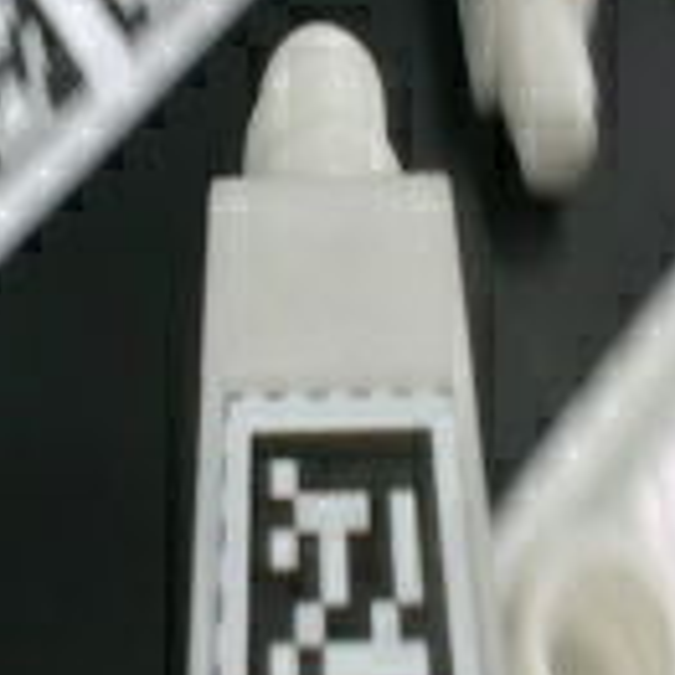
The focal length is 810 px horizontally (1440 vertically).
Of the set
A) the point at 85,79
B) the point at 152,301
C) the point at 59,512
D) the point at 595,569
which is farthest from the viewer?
the point at 85,79

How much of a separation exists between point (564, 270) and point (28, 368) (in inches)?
5.79

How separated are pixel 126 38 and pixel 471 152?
0.11 m

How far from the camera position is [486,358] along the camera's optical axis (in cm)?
22.0

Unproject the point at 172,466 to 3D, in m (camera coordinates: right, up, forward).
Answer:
(-0.042, -0.019, 0.205)

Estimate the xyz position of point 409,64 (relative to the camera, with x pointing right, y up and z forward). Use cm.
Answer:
(2.2, 4.8, 25.5)

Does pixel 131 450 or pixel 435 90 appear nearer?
pixel 131 450

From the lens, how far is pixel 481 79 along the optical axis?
0.24 meters

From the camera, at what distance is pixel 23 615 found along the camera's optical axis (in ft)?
0.62

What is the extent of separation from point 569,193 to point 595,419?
2.35 inches

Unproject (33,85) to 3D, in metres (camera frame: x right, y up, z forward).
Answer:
(-0.093, 0.044, 0.247)

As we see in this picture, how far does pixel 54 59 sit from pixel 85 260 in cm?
4.8

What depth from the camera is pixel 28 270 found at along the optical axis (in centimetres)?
22.4

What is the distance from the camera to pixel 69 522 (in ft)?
0.65

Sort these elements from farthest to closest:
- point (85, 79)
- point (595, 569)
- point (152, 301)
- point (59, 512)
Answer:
point (85, 79) → point (152, 301) → point (59, 512) → point (595, 569)

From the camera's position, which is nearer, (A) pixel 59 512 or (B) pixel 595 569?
(B) pixel 595 569

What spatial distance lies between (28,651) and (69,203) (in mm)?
78

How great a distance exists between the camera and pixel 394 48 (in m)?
0.26

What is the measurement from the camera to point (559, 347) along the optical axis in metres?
0.22

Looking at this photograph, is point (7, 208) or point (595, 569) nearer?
point (595, 569)

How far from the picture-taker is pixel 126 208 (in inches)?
9.14

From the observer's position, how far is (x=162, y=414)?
210mm

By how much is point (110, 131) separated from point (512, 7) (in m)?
0.12
